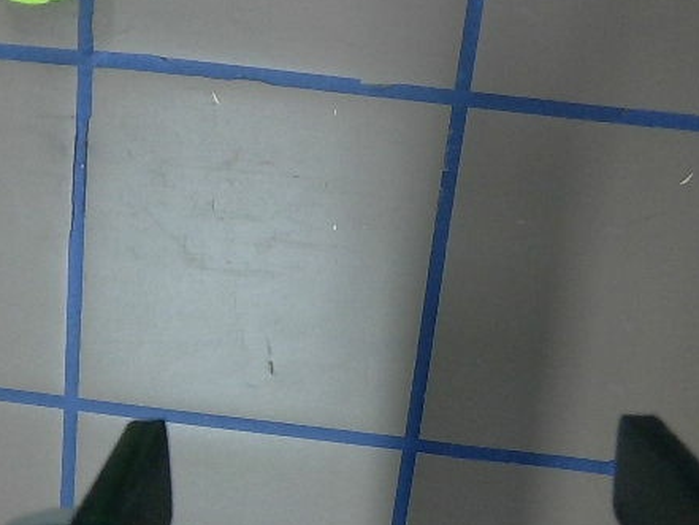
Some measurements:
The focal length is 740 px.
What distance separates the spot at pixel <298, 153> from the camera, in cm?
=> 47.4 cm
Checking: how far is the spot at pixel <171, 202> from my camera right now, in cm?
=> 48.3 cm
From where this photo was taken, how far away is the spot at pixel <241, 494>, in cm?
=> 53.0 cm
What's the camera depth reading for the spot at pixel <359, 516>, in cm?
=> 53.1 cm
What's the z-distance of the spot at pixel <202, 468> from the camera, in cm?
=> 52.6 cm
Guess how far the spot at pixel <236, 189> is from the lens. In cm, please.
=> 48.1 cm
